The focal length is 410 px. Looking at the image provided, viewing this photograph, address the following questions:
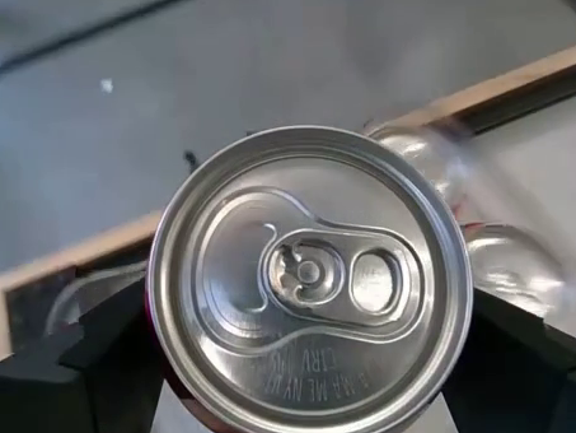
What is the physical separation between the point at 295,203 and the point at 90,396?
0.049 meters

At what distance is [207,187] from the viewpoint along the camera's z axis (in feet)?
0.270

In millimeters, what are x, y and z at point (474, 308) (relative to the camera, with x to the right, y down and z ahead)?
(36, 18, 82)

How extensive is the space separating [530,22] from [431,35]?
0.272 m

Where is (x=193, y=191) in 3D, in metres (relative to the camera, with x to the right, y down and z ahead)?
(-0.019, -0.005, 0.081)

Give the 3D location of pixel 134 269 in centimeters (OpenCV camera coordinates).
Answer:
(-12.3, 4.2, 32.2)

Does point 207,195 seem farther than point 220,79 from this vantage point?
No

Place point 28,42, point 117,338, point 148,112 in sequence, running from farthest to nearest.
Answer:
point 28,42
point 148,112
point 117,338

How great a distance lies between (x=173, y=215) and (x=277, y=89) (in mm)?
1203

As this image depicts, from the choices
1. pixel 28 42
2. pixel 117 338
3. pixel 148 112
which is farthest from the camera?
pixel 28 42

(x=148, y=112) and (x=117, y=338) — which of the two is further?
(x=148, y=112)

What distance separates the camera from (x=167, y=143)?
118.5cm

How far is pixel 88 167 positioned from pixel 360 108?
804 millimetres

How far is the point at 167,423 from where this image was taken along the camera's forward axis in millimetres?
288

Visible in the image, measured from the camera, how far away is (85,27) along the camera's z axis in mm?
1402

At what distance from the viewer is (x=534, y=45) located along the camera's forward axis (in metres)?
1.178

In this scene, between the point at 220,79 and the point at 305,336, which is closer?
the point at 305,336

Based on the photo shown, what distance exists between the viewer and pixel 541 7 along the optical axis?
1.234 meters

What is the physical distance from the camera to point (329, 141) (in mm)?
87

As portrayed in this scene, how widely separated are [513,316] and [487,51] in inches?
51.83

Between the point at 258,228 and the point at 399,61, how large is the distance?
126.5cm

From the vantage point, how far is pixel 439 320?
0.249 feet

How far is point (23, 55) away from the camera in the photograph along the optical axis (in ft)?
4.565
